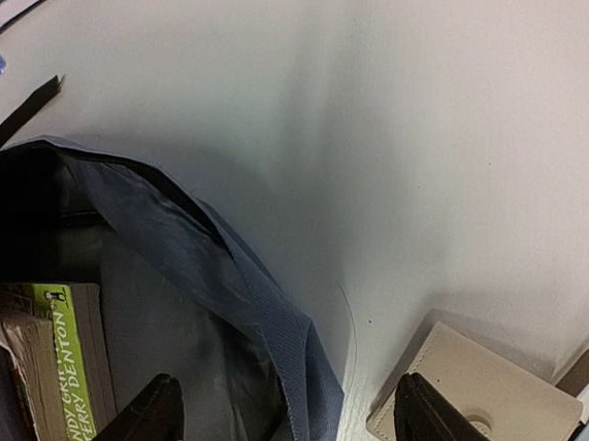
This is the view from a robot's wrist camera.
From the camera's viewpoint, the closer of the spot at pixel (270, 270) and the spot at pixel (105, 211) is the spot at pixel (105, 211).
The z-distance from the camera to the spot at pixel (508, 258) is 18.7 cm.
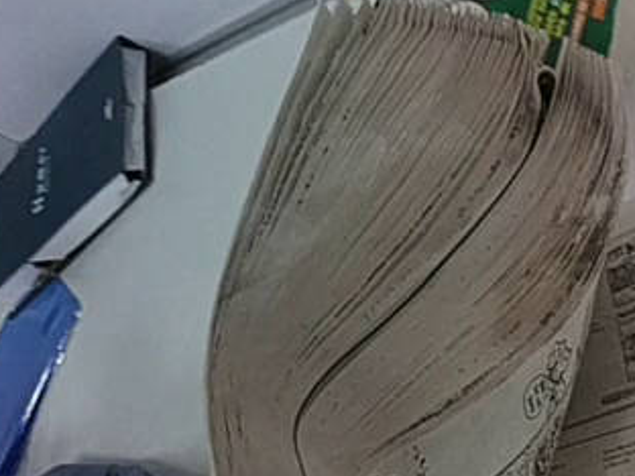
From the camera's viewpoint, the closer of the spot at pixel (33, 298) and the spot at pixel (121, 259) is the spot at pixel (121, 259).
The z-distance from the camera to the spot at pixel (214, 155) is 52.1 cm.
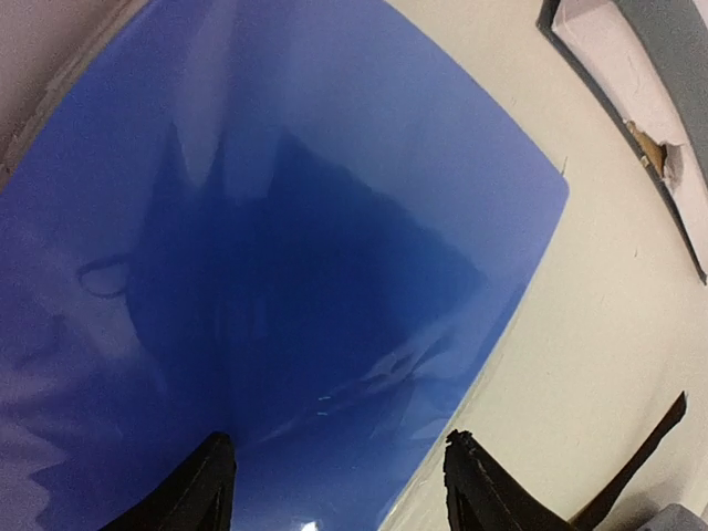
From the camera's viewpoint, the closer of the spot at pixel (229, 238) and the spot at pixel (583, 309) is the spot at pixel (229, 238).
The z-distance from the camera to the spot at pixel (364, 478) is 11.4 cm.
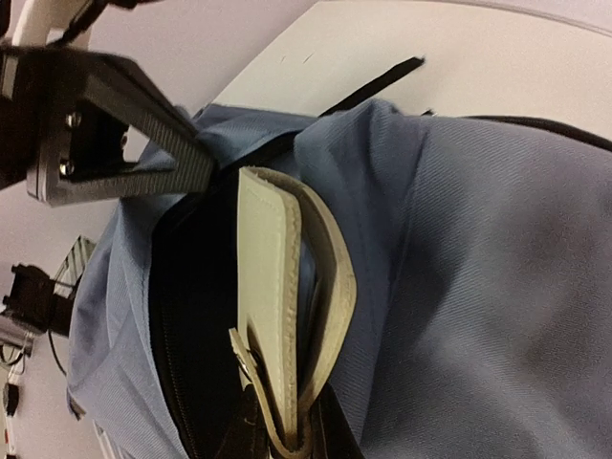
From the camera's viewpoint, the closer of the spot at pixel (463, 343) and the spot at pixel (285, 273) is the spot at pixel (285, 273).
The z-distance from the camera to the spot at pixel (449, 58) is 33.7 cm.
